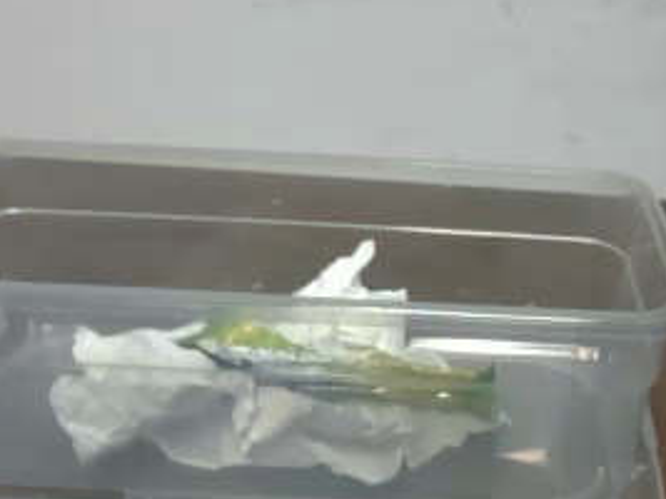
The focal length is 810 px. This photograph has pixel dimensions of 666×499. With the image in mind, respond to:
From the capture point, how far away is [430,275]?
398mm

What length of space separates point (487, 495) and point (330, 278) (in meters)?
0.14

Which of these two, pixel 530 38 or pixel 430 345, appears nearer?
pixel 430 345

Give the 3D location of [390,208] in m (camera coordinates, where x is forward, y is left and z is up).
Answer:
(0.397, -0.029, 0.020)

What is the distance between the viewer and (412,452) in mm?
304

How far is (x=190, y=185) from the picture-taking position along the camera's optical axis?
1.368ft

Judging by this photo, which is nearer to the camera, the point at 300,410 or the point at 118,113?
the point at 300,410

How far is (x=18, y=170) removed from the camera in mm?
420

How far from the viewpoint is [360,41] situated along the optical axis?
1.931ft

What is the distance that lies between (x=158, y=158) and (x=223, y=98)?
225 millimetres

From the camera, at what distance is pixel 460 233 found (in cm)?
38.9

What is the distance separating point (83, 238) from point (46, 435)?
0.419 ft

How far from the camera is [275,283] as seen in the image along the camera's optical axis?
0.42 metres

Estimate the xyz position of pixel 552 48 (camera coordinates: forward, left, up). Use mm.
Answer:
(557, -152, 140)

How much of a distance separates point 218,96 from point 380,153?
0.407 feet

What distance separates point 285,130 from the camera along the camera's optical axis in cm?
63.2

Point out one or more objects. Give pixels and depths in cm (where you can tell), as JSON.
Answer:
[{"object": "clear plastic rectangular tub", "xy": [230, 178]}, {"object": "green-and-yellow snack wrapper", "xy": [355, 370], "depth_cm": 28.6}, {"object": "crumpled white paper tissue", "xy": [170, 402], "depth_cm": 31.0}]

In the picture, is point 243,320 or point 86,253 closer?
point 243,320
